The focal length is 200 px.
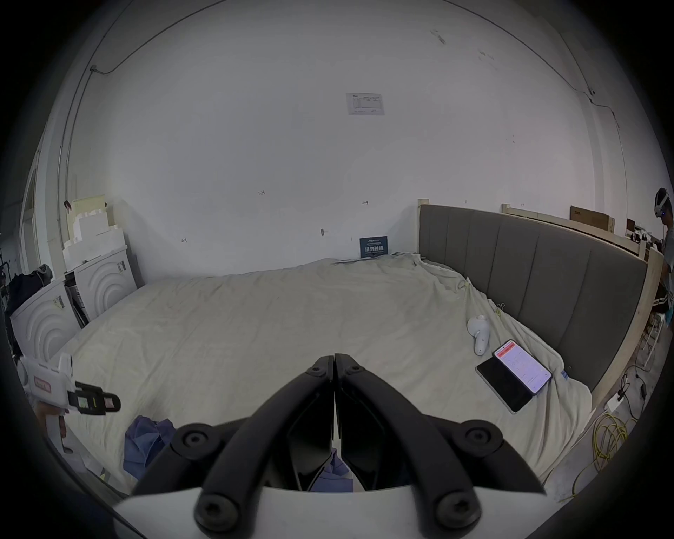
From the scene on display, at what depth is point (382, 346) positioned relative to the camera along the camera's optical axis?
0.475 meters

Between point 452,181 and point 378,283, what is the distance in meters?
0.953

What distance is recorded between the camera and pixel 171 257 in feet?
3.809

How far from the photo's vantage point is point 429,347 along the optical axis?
0.443 meters

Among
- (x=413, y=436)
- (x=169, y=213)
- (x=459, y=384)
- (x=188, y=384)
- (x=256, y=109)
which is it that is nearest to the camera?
(x=413, y=436)

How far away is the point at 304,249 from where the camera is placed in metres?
1.223

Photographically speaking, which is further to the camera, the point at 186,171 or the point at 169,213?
the point at 169,213

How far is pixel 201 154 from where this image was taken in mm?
957

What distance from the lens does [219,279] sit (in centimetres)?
107.5

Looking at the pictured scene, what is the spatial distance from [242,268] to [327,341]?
0.959 meters

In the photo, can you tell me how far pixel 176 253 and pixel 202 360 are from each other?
45.03 inches

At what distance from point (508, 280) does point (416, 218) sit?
0.822m

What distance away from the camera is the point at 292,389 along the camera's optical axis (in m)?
0.070

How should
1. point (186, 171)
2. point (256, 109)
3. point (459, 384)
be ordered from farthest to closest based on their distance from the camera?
1. point (186, 171)
2. point (256, 109)
3. point (459, 384)

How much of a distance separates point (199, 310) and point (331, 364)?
0.851 m

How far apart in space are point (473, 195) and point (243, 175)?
5.126 ft

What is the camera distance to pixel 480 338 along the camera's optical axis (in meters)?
0.404

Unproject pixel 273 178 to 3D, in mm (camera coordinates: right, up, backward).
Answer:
(-381, 542, -1068)

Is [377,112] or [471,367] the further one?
[377,112]

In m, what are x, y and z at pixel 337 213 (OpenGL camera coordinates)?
(-0.002, 0.337, -1.168)

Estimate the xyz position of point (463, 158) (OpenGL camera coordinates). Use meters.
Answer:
(0.881, 0.783, -1.071)

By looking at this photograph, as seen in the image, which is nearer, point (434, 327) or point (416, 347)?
point (416, 347)

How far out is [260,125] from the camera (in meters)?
0.943
